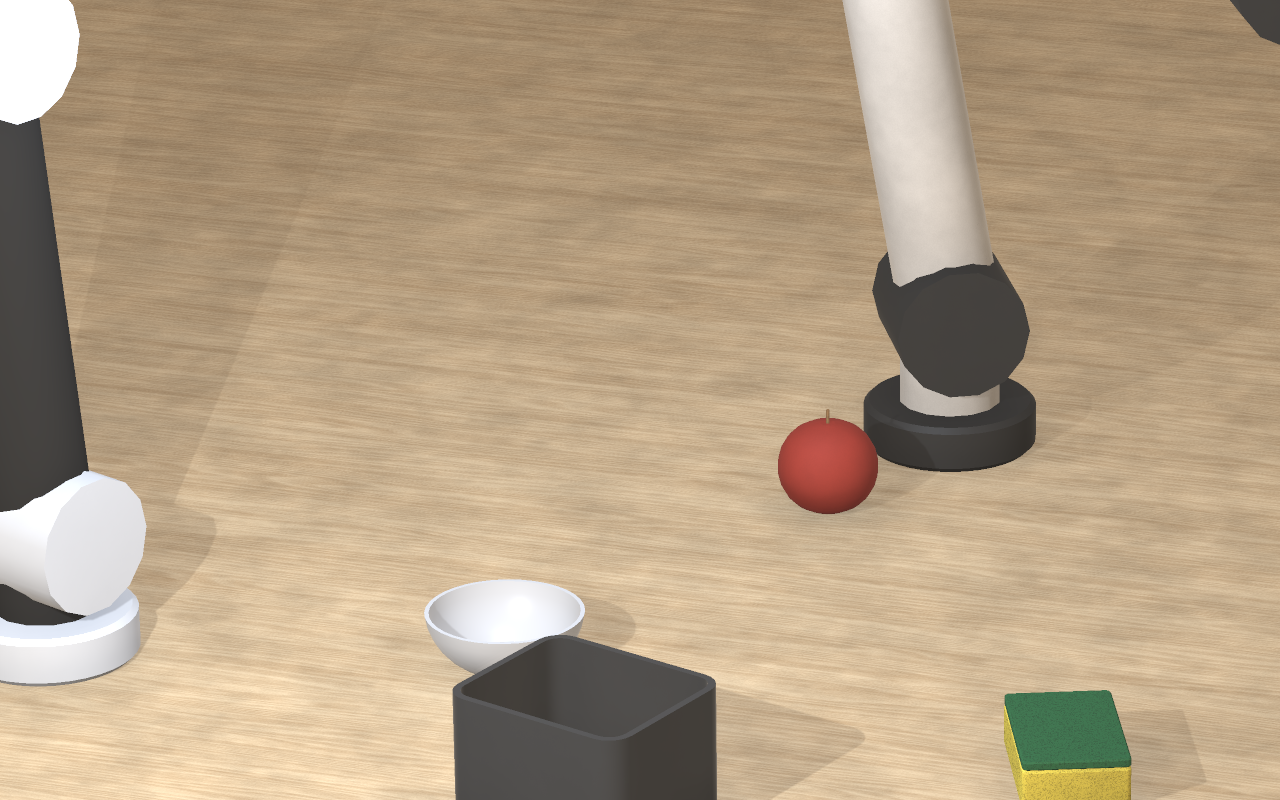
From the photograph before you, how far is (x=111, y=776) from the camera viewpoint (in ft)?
12.528

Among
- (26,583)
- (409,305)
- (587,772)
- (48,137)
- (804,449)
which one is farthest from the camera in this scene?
(48,137)

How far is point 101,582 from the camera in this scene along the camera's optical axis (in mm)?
3955

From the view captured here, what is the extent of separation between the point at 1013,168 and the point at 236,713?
4.033 ft

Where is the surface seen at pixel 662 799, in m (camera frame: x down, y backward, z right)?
(0.254, -3.702, 0.014)

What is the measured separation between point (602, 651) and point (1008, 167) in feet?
4.038

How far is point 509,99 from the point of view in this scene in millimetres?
5097

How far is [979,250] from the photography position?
4261 millimetres

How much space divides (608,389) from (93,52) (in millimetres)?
964

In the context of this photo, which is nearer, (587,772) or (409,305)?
(587,772)

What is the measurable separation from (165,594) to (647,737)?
54.8 cm

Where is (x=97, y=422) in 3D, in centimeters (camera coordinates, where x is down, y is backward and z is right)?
(1.7, -440.2, -41.0)

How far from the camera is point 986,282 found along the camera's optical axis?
167.01 inches

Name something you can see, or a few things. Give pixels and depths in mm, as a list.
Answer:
- bowl (499, 619): 4009 mm

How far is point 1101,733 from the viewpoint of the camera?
377.7 cm

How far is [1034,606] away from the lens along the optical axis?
13.305 feet

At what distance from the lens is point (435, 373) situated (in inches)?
176.63

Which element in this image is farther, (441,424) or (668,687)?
(441,424)
